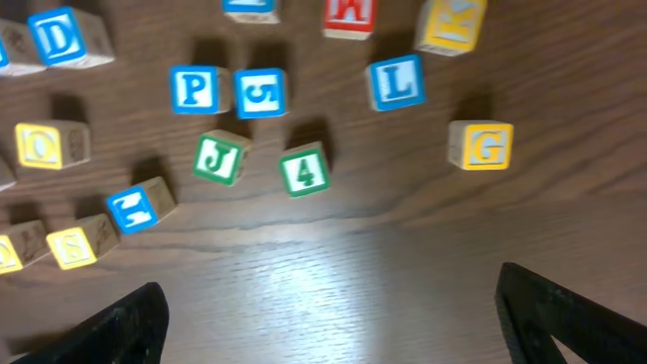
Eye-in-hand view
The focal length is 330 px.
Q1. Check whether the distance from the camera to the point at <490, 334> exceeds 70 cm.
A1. No.

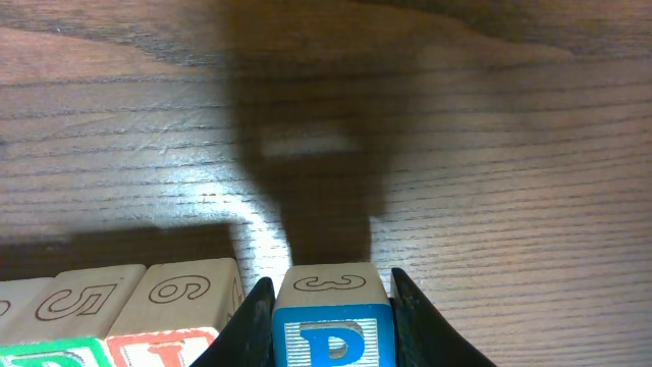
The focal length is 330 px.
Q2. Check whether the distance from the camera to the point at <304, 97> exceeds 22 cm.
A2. No.

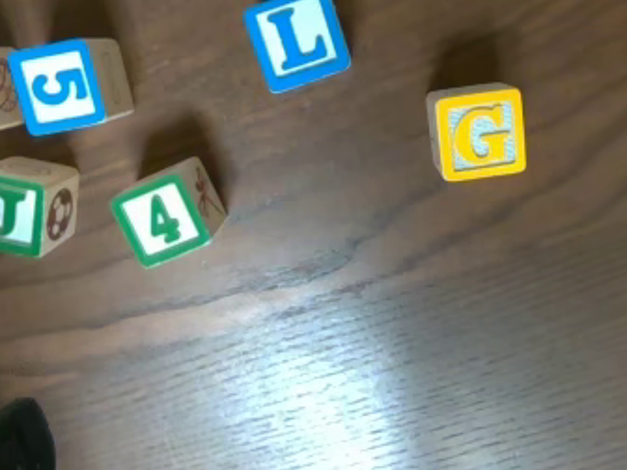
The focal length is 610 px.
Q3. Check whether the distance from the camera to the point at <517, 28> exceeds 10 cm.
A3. Yes.

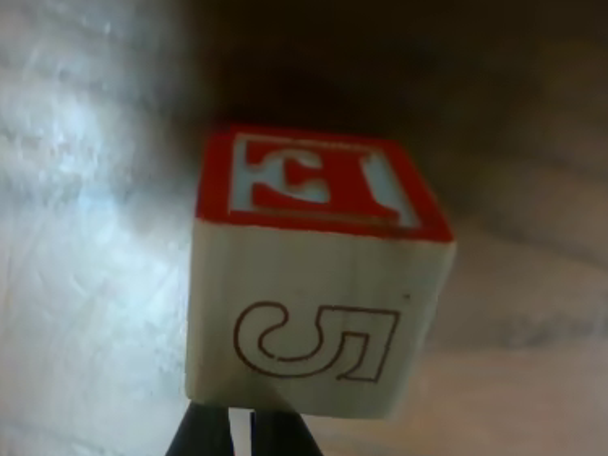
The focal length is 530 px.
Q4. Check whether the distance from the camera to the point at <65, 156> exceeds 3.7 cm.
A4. Yes.

